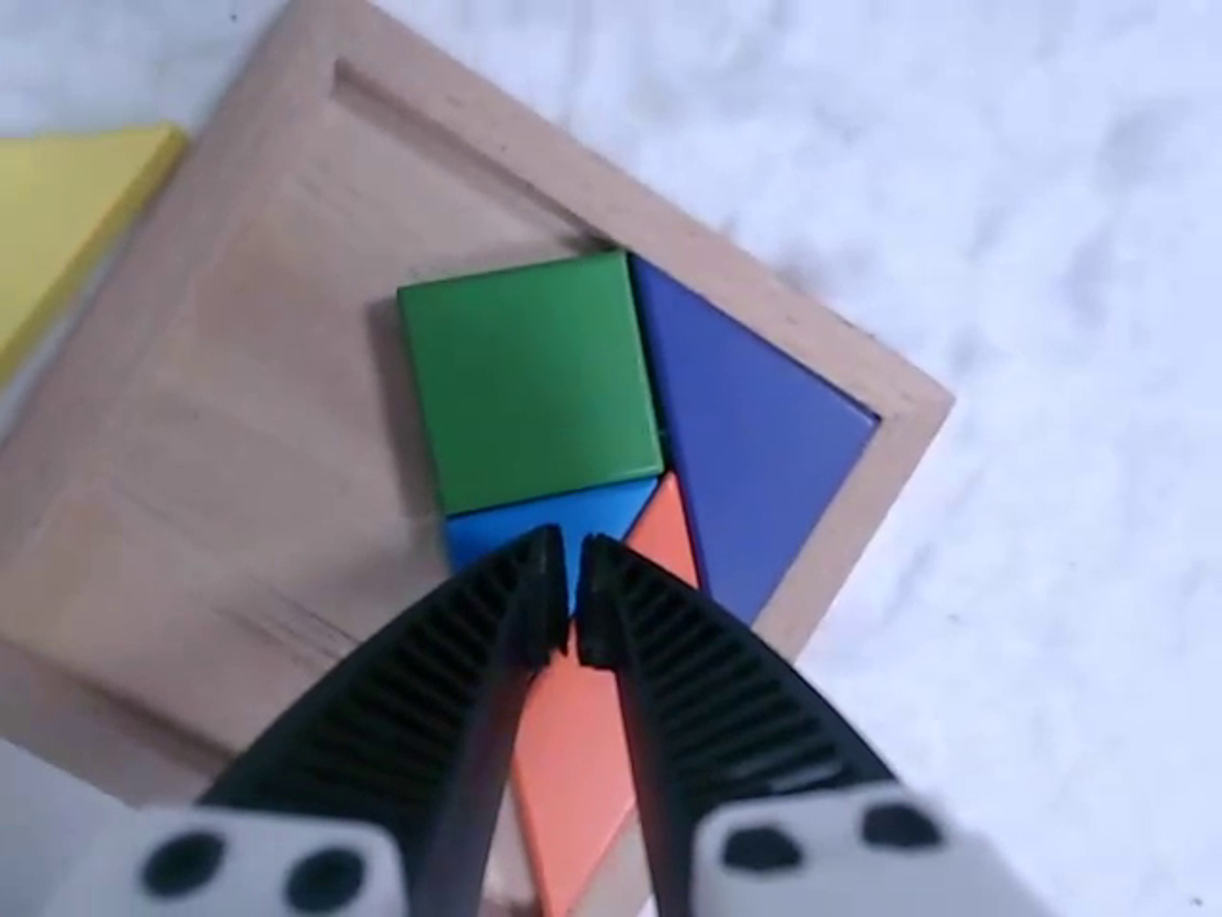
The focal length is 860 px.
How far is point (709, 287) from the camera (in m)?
0.14
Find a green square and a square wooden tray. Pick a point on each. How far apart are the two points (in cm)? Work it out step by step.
Green square: pixel (531, 383), depth ≈ 13.2 cm
Square wooden tray: pixel (480, 134), depth ≈ 13.4 cm
Difference in the image plane ≈ 3.9 cm
Depth difference = 13.4 - 13.2 = 0.2 cm
Distance = √(difference in the image plane² + depth difference²) = √(3.9² + 0.2²) = 3.9 cm
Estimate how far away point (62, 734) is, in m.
0.13
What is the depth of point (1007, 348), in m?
0.15
